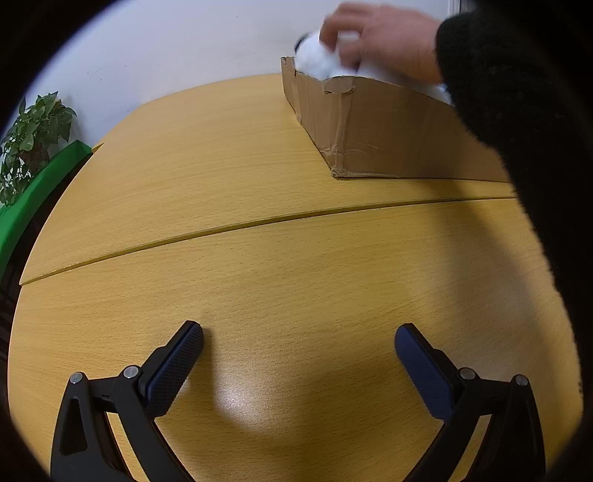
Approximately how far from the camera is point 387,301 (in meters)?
0.13

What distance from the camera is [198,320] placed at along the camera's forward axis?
119 millimetres

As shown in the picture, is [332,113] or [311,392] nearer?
[311,392]

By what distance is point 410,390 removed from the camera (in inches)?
3.74

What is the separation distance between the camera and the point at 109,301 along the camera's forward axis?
0.12m

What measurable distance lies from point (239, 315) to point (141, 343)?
0.07 m

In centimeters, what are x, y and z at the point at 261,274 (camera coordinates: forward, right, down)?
(13.9, -2.2, 1.1)

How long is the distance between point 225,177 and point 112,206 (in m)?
0.14

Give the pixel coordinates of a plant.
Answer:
[30, 148]

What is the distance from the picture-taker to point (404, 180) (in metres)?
0.20

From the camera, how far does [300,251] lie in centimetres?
14.9

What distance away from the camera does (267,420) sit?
89 mm

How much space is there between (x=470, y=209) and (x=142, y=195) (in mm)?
338

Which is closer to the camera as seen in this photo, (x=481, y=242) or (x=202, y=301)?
(x=202, y=301)

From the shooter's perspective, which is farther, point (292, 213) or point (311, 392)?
point (292, 213)

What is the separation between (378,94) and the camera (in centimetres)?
13.0

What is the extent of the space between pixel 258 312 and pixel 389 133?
17.0 centimetres

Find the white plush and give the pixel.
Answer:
[315, 63]

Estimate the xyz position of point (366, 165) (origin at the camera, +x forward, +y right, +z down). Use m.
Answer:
(0.185, 0.062, -0.081)
